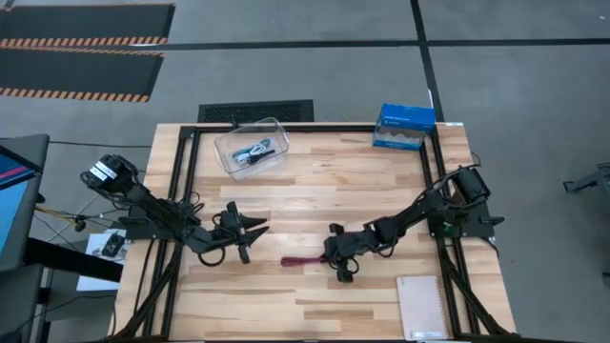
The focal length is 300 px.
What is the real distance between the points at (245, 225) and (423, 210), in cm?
48.8
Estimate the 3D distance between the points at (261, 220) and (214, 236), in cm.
13.6
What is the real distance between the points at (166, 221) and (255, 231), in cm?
23.4
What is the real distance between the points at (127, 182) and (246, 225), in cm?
32.8
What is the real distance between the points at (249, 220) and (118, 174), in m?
0.349
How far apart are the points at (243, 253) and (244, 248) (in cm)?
1.6
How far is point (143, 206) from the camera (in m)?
0.712
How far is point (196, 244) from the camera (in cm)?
74.6
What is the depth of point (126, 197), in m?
0.690
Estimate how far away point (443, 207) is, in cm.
67.8
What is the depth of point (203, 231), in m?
0.759
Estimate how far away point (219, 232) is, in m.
0.837
